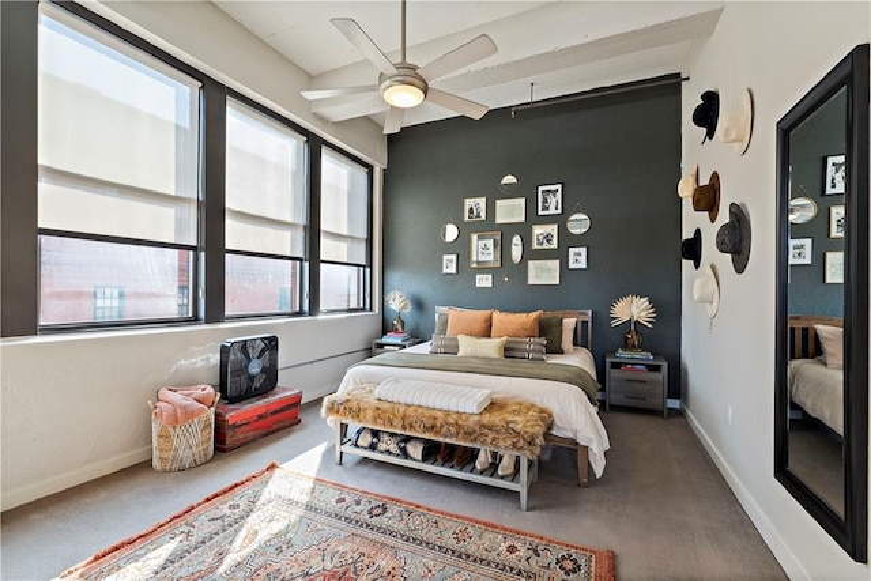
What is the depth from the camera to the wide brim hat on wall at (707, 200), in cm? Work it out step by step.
Edges: (713, 172), (712, 222)
True size across the view ≈ 38.1 cm
Apparent size = sqrt((713 - 712)^2 + (222 - 172)^2) = 50 px
Focal length ≈ 370 px
Distance from the camera = focal length * true size / apparent size = 370 * 38.1 / 50 = 281.9 cm
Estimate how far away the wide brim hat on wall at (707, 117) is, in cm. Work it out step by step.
Edges: (709, 89), (702, 144)
True size across the view ≈ 42.0 cm
Apparent size = sqrt((709 - 702)^2 + (144 - 89)^2) = 55 px
Distance from the camera = focal length * true size / apparent size = 370 * 42.0 / 55 = 282.5 cm
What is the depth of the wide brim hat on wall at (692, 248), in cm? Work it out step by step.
Edges: (695, 228), (695, 269)
True size across the view ≈ 36.4 cm
Apparent size = 269 - 228 = 41 px
Distance from the camera = focal length * true size / apparent size = 370 * 36.4 / 41 = 328.5 cm
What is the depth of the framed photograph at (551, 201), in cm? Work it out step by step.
Edges: (549, 184), (549, 215)
True size across the view ≈ 37.6 cm
Apparent size = 215 - 184 = 31 px
Distance from the camera = focal length * true size / apparent size = 370 * 37.6 / 31 = 448.8 cm
